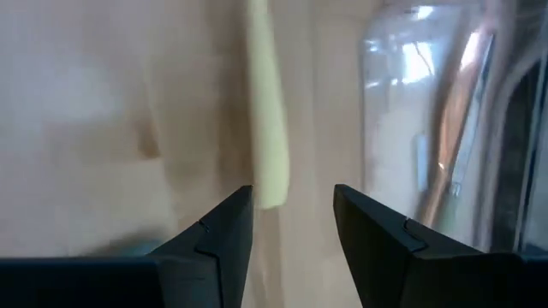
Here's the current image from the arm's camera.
the pale knife handle located at (268, 111) camera range: 148 mm.
nearer of pixel (413, 237) and pixel (104, 26): Pixel (413, 237).
camera range to pixel (151, 231): 142 mm.
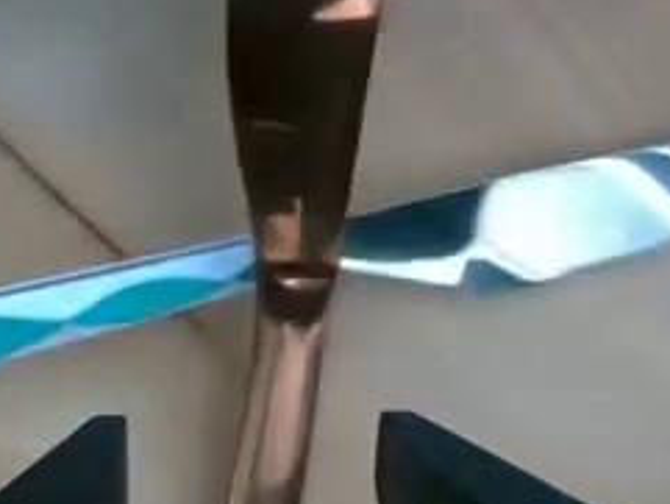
the thin copper-coloured handle located at (290, 143) camera range: 114 mm.
camera range to pixel (51, 51): 125 mm.
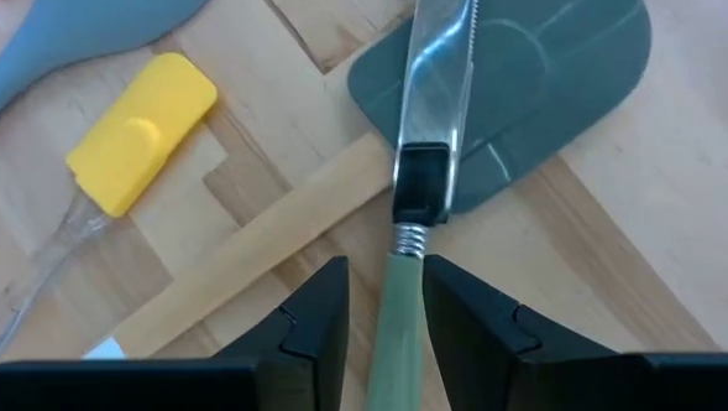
the knife located at (422, 173) camera range: 121 mm.
camera range to the yellow block located at (145, 129): 138 mm.
